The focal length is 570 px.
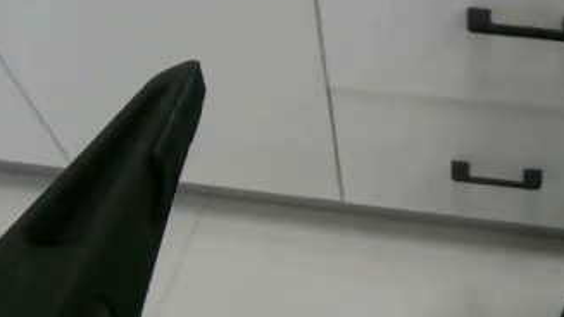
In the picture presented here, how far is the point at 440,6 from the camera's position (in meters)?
0.470

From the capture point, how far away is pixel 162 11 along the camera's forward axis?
56.3cm

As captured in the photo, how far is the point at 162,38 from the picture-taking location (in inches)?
23.28

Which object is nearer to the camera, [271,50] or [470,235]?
[271,50]

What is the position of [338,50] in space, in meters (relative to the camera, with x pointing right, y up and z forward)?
(0.057, 0.105, 0.541)

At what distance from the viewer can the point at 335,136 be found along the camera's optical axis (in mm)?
638

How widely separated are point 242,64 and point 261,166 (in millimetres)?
165

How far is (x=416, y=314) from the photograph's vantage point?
0.732 metres

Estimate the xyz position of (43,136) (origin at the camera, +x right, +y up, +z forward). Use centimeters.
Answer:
(-30.1, 3.0, 78.5)

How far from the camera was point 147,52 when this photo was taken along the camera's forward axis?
2.011 feet

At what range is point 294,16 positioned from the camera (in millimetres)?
522

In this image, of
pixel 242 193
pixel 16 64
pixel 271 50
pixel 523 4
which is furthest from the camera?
pixel 242 193

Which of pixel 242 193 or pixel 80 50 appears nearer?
pixel 80 50

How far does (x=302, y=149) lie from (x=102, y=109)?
0.794ft

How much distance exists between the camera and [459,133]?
1.906 ft

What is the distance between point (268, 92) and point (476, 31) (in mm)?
240

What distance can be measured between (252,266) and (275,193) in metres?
0.104

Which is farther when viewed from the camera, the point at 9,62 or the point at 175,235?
the point at 175,235

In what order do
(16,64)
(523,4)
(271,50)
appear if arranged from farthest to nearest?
1. (16,64)
2. (271,50)
3. (523,4)

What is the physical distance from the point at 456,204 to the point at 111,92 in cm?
42.8

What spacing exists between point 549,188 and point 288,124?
1.015ft

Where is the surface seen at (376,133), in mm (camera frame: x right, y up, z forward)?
(107, 27, 615)

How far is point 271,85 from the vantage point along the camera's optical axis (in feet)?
1.969
